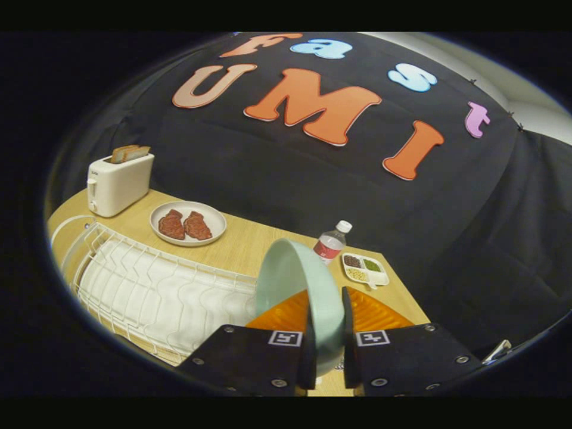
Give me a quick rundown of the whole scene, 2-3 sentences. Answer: A gripper is holding a pale green bowl over a wooden table with a white wire rack on it. Also on the table are a white toaster with bread in it, a plate with two brown pieces of food, a bottle and a small divided tray. Behind it is a black cloth with colorful letters spelling "Fast UMI".
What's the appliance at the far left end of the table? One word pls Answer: Toaster
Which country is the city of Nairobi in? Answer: Kenya
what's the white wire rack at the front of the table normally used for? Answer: Holding and drying dishes
How much is the distance from the spot at pixel 179,183 to the counter @ 235,244 (cm)? Number only. Answer: 35.1
how far away is the spot at pixel 360,249 from the camera in this shot
[cm] Number only. Answer: 70.1
